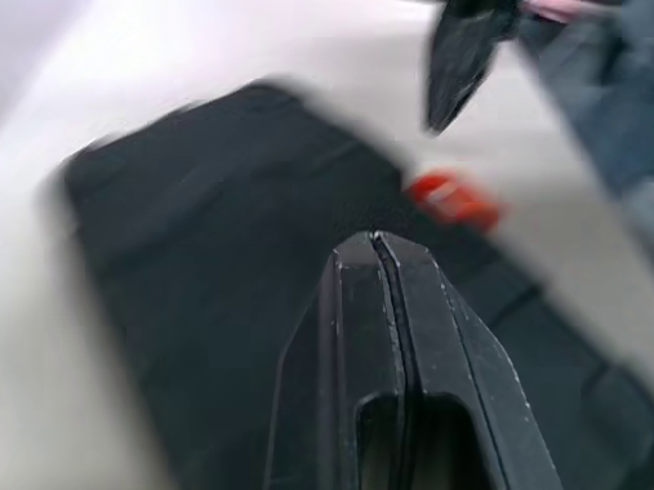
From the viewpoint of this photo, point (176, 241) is 23.1 cm away.
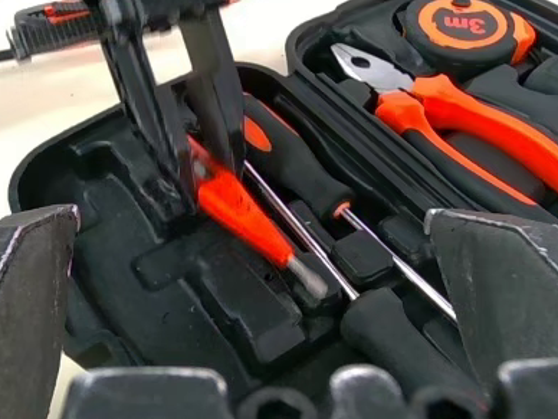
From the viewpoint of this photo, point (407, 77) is 28.2 cm away.
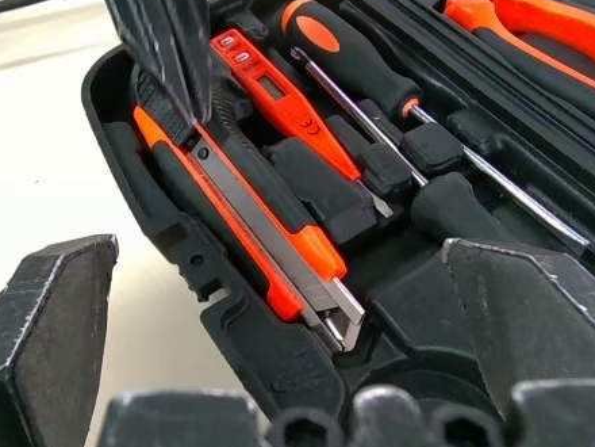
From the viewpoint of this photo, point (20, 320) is 6.1 cm away.
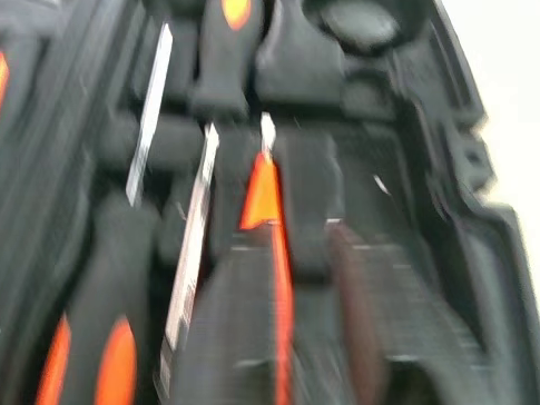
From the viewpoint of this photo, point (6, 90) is 14.4 cm away.
